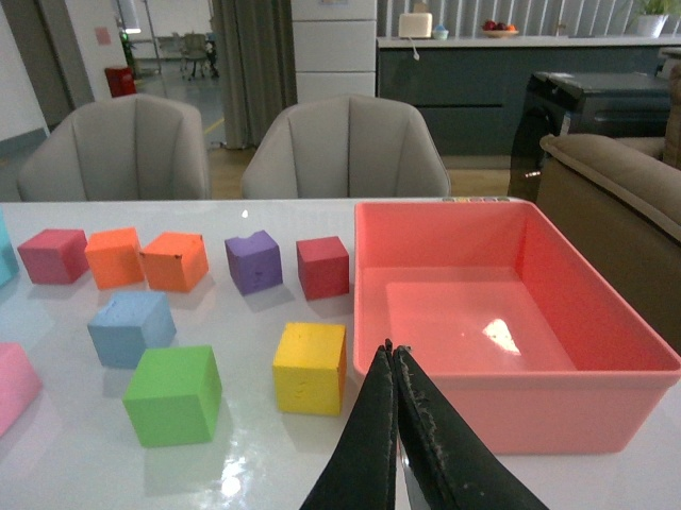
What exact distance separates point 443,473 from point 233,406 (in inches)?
15.62

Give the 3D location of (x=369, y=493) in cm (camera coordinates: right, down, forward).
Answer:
(0.4, 3.3, 5.9)

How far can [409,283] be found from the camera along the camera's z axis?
0.61m

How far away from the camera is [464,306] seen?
556 mm

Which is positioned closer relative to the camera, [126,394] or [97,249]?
[126,394]

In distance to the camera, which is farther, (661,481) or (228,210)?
(228,210)

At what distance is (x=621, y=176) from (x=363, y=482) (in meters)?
1.55

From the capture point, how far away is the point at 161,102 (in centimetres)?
104.3

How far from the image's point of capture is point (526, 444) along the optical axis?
358 millimetres

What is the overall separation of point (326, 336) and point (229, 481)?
0.15 meters

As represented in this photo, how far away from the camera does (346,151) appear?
1075mm

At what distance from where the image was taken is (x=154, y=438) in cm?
37.5

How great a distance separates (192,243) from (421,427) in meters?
0.56

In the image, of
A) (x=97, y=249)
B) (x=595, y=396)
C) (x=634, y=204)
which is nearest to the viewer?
(x=595, y=396)

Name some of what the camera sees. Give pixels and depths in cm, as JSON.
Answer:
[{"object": "pink bin", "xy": [511, 320], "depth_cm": 52.8}]

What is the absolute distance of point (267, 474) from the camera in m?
0.36

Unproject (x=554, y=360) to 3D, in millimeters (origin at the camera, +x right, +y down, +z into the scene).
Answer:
(236, 111, 465)

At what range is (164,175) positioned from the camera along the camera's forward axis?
102.7 centimetres
